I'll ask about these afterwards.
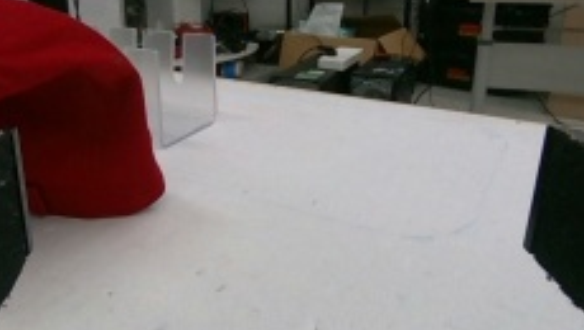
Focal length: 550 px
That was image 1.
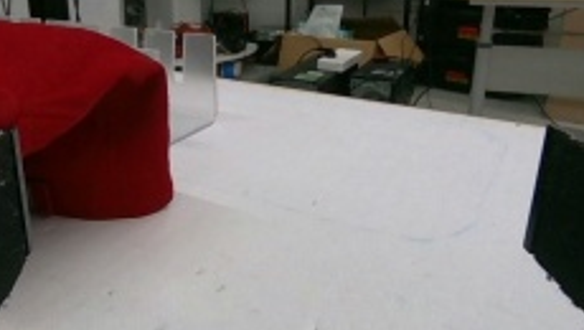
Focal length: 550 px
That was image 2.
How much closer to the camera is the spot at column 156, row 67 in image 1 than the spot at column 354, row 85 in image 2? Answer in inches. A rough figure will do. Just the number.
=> 60
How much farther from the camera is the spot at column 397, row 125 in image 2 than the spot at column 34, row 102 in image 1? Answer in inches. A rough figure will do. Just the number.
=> 7
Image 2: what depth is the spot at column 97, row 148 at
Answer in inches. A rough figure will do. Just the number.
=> 10
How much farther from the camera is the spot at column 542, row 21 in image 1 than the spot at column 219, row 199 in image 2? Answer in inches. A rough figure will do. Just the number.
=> 79
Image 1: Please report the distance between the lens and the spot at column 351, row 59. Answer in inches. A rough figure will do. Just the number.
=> 74
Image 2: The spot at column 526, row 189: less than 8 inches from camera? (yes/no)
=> no
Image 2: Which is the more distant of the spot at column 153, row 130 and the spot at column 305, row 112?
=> spot at column 305, row 112
